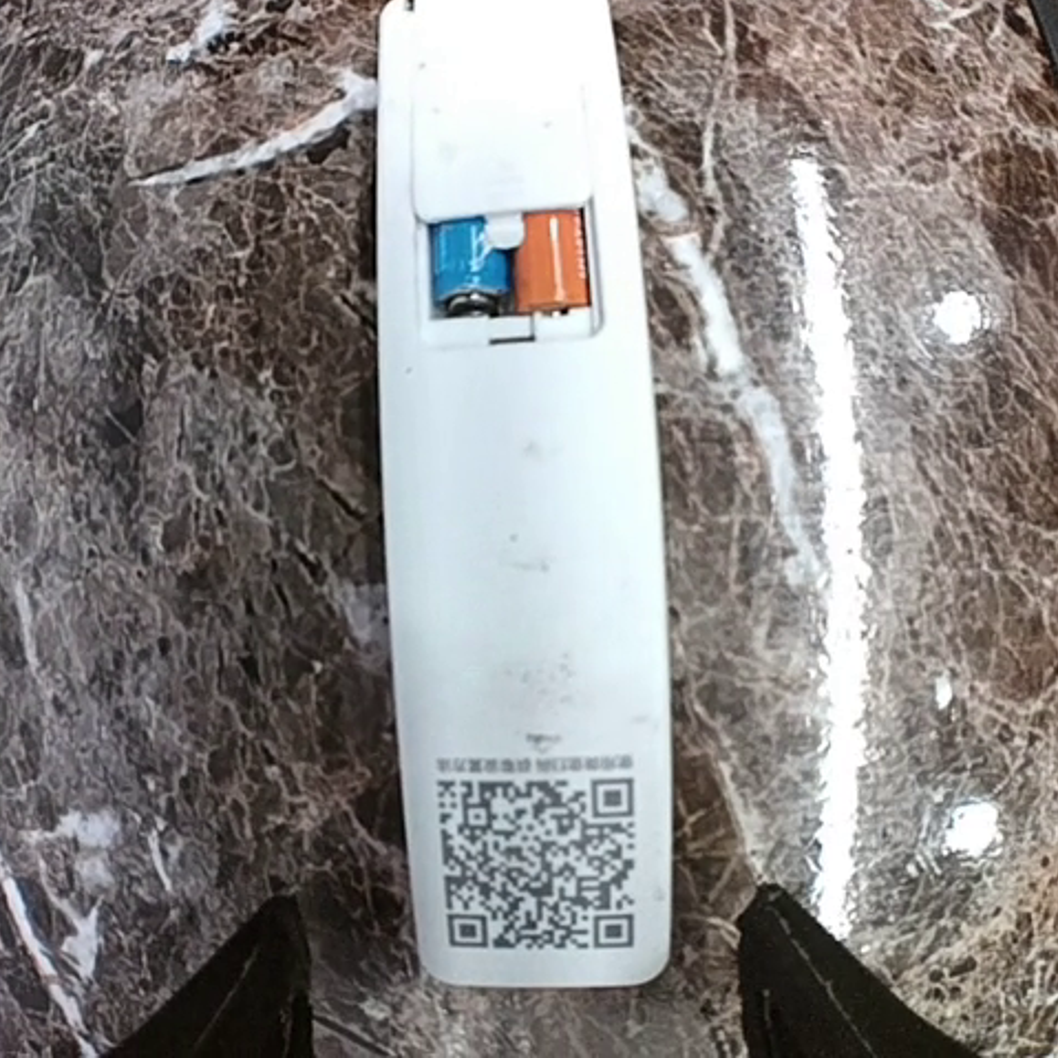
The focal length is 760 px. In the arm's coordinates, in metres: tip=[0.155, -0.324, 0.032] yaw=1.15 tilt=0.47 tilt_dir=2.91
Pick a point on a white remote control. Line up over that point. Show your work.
White remote control: pixel (520, 449)
Going straight down, the gripper lands at: (527, 932)
Error right in the picture ≈ 0.000 m
Error up in the picture ≈ 0.064 m
Picture right, in the arm's axes = (cos(yaw), sin(yaw)) = (cos(1.15), sin(1.15)) = (0.408, 0.913)
Picture up, in the arm's axes = (-sin(yaw), cos(yaw)) = (-0.913, 0.408)
Move = error right · picture right + error up · picture up = 0.000 · (0.408, 0.913) + 0.064 · (-0.913, 0.408) = (-0.058, 0.026) m
Target = tip + move = (0.155, -0.324) + (-0.058, 0.026) = (0.097, -0.298) m
Distance to move = √((-0.058)² + 0.026²) = 0.064 m
Lined up to begin with (within 0.02 m)? 0.064 ≥ 0.02, so no
